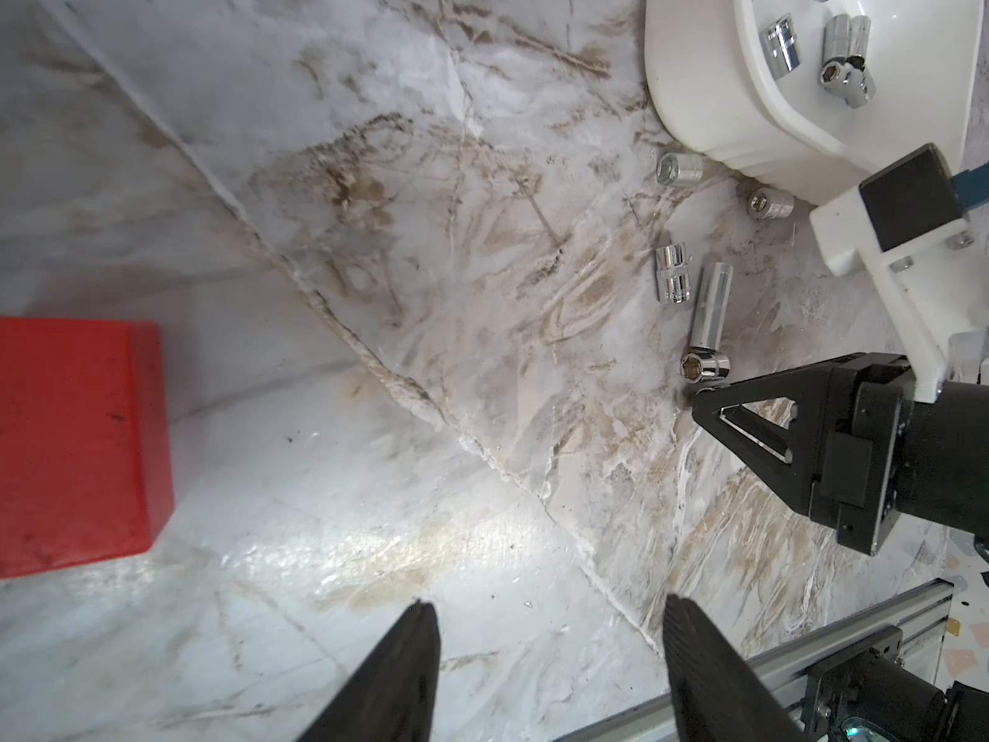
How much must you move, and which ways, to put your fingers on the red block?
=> left by 11.7 cm, up by 3.6 cm and forward by 2.3 cm
